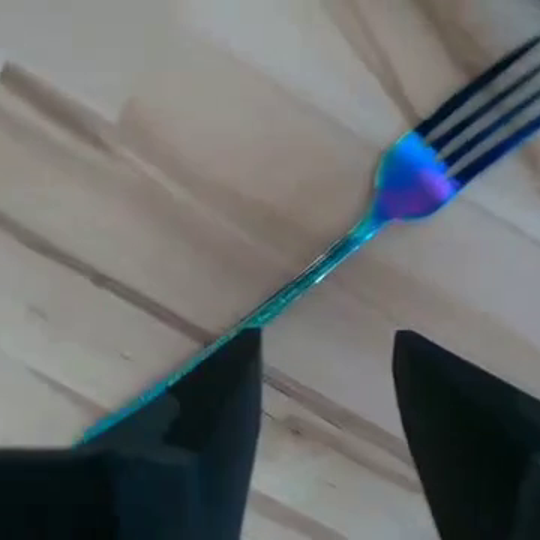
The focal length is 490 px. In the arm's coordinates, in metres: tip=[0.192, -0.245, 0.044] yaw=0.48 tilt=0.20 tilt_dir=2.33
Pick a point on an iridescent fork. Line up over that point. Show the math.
Iridescent fork: at (410, 189)
Spot straight below the gripper: (326, 296)
Gap right in the image ≈ 0.026 m
Gap up in the image ≈ 0.035 m
Image right, in the arm's axes = (cos(yaw), sin(yaw)) = (cos(0.48), sin(0.48)) = (0.887, 0.462)
Image up, in the arm's axes = (-sin(yaw), cos(yaw)) = (-0.462, 0.887)
Move = gap right * image right + gap up * image up = 0.026 * (0.887, 0.462) + 0.035 * (-0.462, 0.887) = (0.007, 0.043) m
Goal = tip + move = (0.192, -0.245) + (0.007, 0.043) = (0.199, -0.202) m
Length of the move = sqrt(0.007^2 + 0.043^2) = 0.044 m
Lined up to begin with (within 0.02 m)? 0.044 >= 0.02, so no
